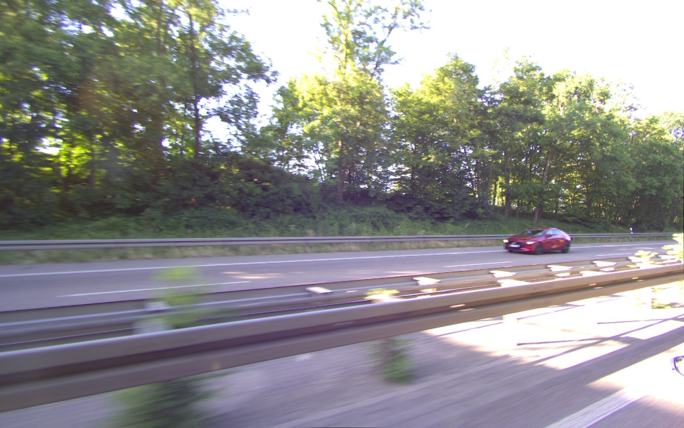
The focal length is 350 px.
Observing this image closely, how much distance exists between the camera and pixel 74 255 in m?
12.9

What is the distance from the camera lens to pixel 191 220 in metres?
18.5

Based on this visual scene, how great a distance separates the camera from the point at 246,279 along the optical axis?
9.50 metres

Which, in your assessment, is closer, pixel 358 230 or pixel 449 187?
pixel 358 230

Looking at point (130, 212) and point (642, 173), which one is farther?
point (642, 173)

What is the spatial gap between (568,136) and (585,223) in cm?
1184

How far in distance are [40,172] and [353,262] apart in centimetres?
1497

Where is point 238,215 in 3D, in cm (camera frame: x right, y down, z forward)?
(-610, -4, 2019)

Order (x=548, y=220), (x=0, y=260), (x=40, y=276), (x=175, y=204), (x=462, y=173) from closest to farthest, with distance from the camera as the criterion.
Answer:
(x=40, y=276) < (x=0, y=260) < (x=175, y=204) < (x=462, y=173) < (x=548, y=220)

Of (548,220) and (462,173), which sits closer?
(462,173)

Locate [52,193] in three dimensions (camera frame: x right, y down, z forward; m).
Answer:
(-12.75, -0.96, 15.32)

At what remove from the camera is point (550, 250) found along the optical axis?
19544mm

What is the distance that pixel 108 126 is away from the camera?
1758cm

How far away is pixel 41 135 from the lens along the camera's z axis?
588 inches

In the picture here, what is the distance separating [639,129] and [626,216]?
10.0 m

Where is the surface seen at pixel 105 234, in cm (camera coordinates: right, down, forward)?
(-1096, 77, 1611)

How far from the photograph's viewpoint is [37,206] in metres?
15.7

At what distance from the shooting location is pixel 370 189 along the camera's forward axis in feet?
79.5

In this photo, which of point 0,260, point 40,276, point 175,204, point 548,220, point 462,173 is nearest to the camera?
point 40,276

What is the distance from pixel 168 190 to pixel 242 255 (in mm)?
6815

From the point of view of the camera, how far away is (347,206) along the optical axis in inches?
970

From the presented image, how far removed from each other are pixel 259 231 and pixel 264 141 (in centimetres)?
508

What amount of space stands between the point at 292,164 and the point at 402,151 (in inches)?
492
